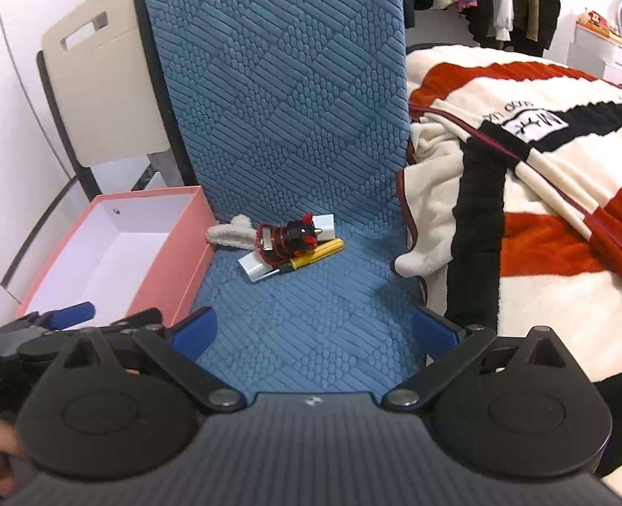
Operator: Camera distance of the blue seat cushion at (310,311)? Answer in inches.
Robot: Around 17.7 in
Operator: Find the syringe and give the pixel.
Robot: No syringe in view
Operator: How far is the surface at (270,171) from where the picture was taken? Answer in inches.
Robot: Around 19.4 in
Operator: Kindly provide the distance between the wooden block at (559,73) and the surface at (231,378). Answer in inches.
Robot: No wooden block in this image
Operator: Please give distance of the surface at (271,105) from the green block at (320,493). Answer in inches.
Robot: Not in the image
